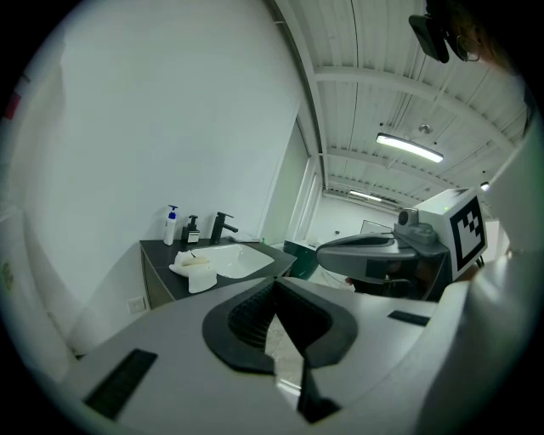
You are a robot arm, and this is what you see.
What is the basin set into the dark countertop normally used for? Washing hands or items
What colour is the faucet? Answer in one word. Black
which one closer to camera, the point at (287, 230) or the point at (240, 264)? the point at (240, 264)
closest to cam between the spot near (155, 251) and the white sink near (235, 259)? the spot near (155, 251)
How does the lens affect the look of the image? The wide-angle fisheye lens bends straight lines and leaves the corners dark.
